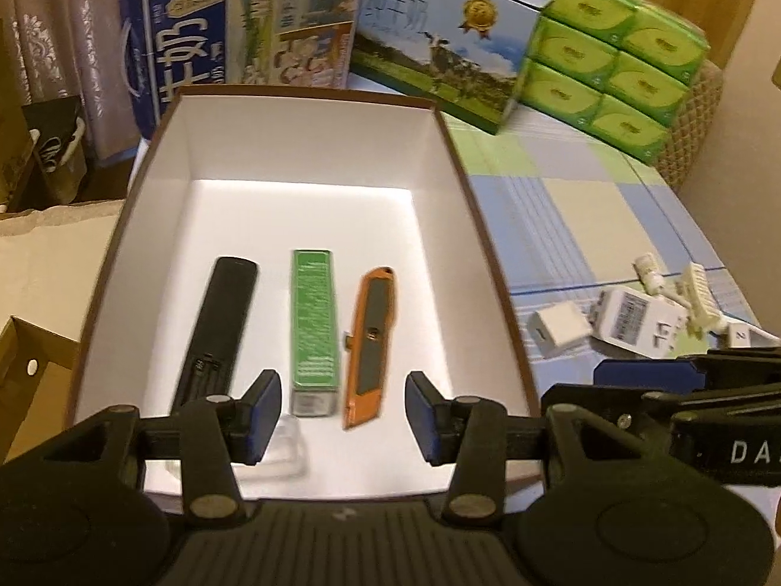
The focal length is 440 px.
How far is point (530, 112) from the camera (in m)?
0.65
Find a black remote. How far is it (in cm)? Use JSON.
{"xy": [219, 329], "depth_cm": 33.9}
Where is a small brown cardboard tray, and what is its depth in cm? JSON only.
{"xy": [12, 388], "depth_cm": 48.1}
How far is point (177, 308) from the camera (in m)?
0.36
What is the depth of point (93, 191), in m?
1.46
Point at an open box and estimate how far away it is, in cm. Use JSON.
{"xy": [296, 133], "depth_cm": 41.8}
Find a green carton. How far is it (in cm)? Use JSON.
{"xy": [315, 335], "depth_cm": 29.6}
